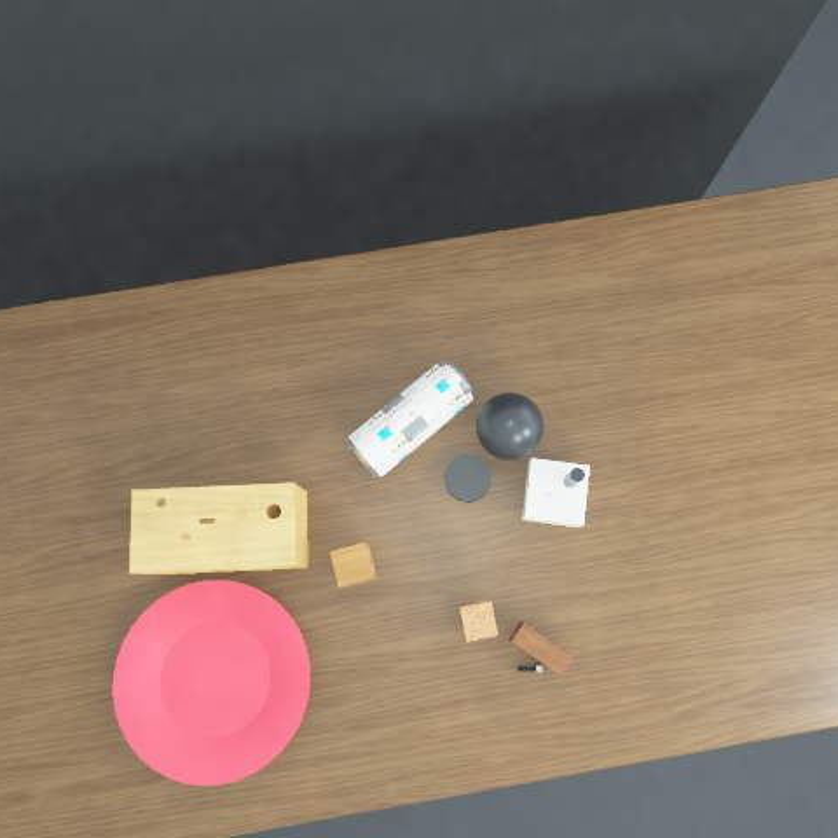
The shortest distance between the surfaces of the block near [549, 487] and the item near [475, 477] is 0.04m.
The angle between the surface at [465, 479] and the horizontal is 0 degrees.
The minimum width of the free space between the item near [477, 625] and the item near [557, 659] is 0.02m.
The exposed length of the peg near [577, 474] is 0.05m.
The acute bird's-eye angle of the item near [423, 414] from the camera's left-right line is 40 degrees.
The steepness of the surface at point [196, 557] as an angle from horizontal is 0 degrees.
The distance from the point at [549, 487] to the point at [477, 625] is 0.17m.
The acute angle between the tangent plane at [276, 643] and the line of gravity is 71 degrees.
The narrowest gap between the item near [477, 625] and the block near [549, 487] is 0.09m.
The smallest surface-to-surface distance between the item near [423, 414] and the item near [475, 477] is 0.03m.
